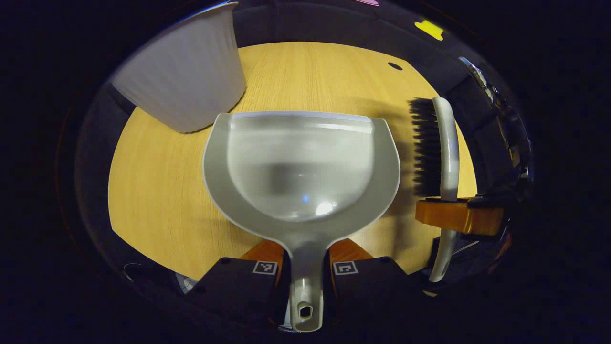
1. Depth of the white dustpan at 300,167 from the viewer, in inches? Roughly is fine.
6 inches
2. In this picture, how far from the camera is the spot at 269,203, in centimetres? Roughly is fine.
14 centimetres
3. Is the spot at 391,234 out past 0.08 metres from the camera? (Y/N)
Y
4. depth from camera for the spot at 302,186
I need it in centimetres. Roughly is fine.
15 centimetres
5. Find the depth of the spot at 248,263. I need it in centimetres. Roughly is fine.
7 centimetres
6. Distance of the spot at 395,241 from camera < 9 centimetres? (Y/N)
N
